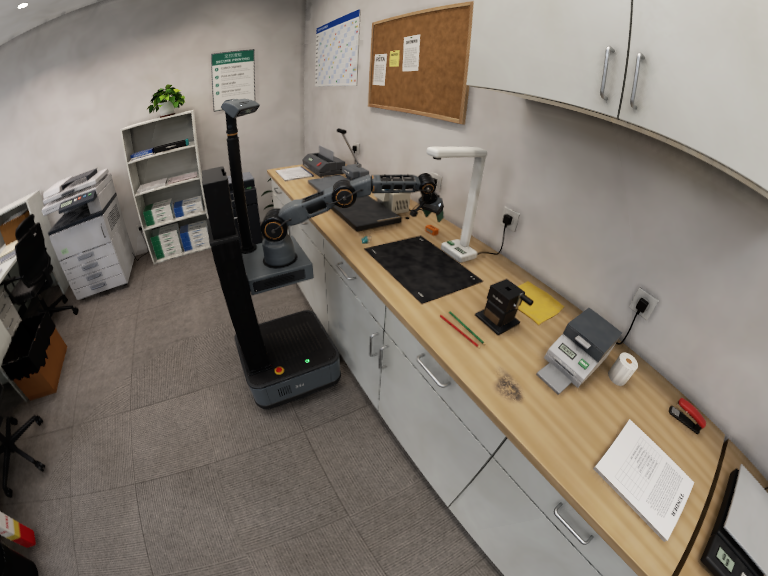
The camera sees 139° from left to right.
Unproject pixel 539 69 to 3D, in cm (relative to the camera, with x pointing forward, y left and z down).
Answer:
(60.1, -39.5, -55.5)

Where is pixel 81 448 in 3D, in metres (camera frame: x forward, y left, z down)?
(1.067, 1.776, 0.942)

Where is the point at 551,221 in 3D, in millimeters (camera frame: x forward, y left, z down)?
(1056, -629, -250)

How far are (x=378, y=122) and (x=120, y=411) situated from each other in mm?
2458

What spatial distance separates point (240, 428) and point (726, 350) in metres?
2.077

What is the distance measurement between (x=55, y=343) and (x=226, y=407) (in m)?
1.657

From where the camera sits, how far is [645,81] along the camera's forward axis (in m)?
0.392

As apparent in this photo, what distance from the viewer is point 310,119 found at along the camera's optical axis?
287.3 centimetres

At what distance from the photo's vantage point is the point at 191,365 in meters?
1.727

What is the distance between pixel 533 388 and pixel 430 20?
165.1cm

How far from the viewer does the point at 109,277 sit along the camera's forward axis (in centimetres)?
214.9

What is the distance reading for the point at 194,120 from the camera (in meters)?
2.308

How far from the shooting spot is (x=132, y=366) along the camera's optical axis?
163.1cm

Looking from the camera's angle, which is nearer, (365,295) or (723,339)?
(723,339)

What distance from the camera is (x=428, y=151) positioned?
37.56 inches

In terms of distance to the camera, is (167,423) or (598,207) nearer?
(598,207)

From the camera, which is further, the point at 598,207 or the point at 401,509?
the point at 401,509

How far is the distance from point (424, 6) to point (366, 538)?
99.63 inches

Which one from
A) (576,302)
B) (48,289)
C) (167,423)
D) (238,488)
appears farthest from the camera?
(48,289)

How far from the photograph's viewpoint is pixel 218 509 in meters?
1.060

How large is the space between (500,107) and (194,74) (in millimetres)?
2856

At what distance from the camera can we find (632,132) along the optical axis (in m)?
0.670

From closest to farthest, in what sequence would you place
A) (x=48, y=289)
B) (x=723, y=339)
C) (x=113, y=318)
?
(x=723, y=339) < (x=113, y=318) < (x=48, y=289)
